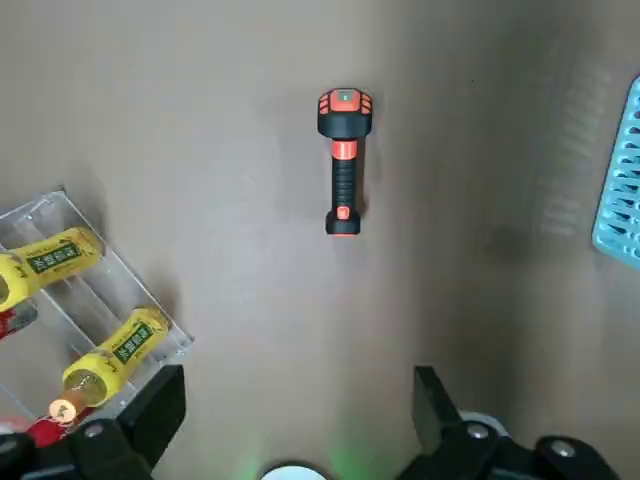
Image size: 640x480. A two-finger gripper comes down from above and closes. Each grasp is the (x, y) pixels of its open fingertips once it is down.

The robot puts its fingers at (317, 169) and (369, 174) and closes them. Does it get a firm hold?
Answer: Yes

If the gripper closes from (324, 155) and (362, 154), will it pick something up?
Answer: Yes

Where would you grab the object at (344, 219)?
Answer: [[324, 163], [363, 166]]

